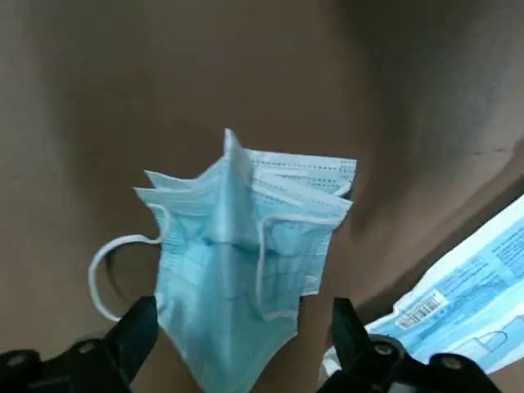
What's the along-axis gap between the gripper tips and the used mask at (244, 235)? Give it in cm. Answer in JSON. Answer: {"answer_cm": 1.3}
